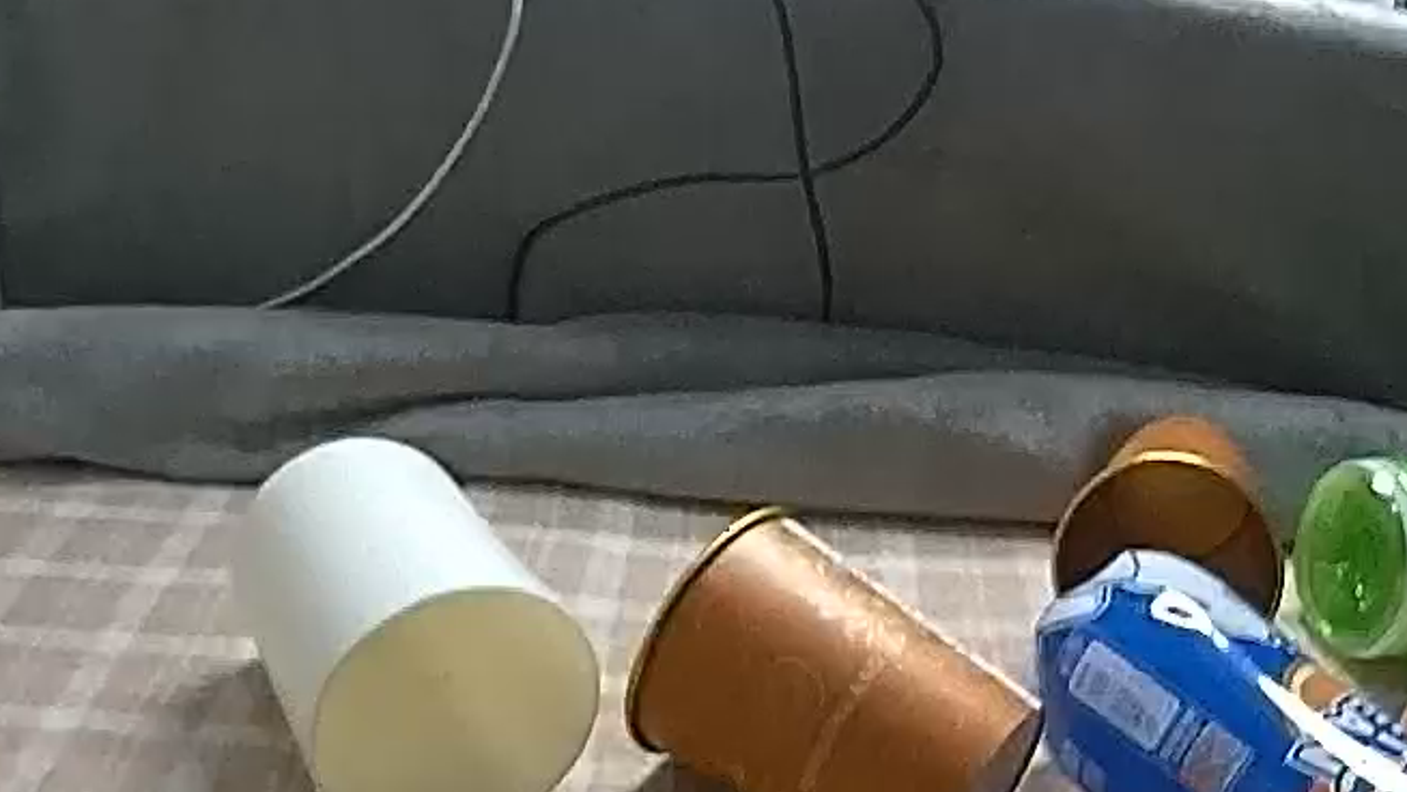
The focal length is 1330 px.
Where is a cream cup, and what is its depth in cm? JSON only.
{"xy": [422, 670], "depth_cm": 28.7}
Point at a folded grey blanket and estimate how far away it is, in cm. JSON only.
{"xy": [766, 412], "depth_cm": 46.3}
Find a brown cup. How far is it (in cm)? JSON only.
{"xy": [1164, 508], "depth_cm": 39.2}
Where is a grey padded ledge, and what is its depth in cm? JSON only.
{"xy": [982, 175], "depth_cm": 47.1}
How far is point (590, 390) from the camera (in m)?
0.474
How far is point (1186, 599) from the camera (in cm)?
32.2
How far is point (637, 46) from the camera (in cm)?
45.0
